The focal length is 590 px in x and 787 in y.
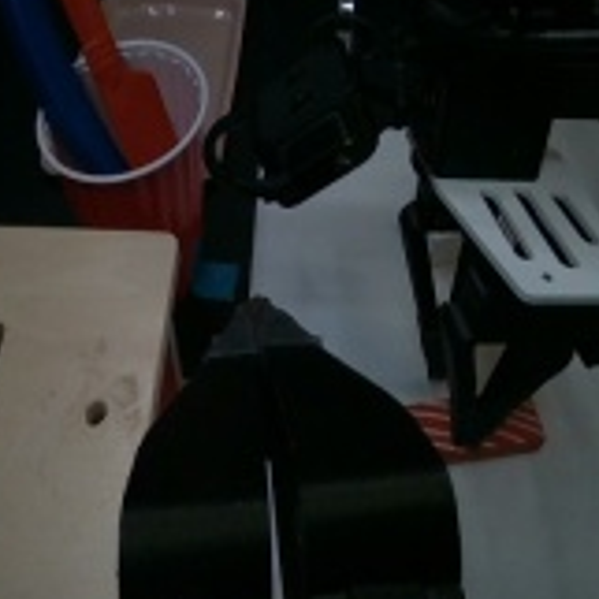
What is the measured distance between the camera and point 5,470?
225 mm

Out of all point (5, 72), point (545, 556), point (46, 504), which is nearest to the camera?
point (46, 504)

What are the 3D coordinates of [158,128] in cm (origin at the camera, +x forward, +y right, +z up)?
(39.5, -9.8, 9.0)

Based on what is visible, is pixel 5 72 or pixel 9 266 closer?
pixel 9 266

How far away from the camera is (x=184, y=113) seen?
0.388 m

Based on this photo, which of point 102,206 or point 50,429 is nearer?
point 50,429

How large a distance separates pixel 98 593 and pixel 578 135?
18.19 inches

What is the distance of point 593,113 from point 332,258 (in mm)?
236

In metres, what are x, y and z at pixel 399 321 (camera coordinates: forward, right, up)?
(0.368, 0.061, -0.010)

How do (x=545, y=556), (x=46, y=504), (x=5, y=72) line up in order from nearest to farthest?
(x=46, y=504) → (x=545, y=556) → (x=5, y=72)

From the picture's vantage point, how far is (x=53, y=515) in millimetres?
217

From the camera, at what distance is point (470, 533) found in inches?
2.96

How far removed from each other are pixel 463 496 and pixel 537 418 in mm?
280

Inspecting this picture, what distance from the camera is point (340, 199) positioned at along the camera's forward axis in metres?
0.413

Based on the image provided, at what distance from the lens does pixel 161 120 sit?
1.301 feet

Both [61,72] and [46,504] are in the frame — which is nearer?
[46,504]

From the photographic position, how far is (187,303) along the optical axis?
37.3 centimetres

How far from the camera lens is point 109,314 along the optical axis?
10.36 inches

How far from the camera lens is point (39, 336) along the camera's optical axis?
0.843 ft

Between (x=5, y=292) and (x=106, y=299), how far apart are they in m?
0.051

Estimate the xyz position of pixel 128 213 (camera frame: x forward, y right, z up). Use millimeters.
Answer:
(335, -101, 38)

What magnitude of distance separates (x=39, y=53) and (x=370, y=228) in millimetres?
227

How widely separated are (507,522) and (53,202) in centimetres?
37.0
